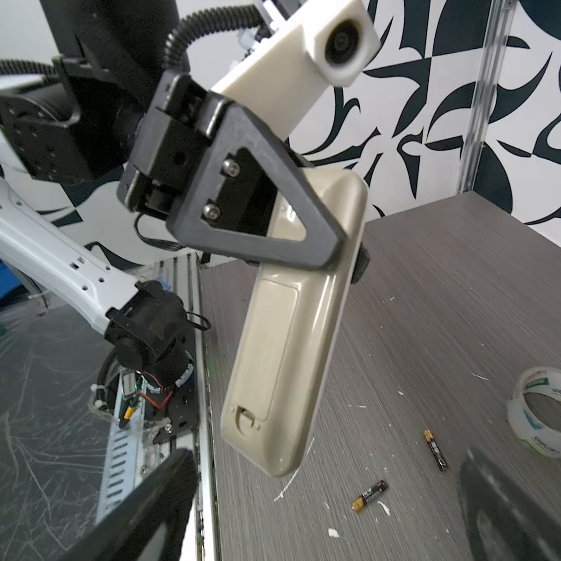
(1) To grab the batteries, should the gripper head left or right in the camera's view?
Solution: right
(2) Turning the camera which way, left or right, would succeed in moving the batteries toward the centre of the frame?
Solution: right
(3) A time-of-flight sensor at the camera times light round trips. Which gives the shorter round trip: the remote control or the batteries?
Solution: the remote control
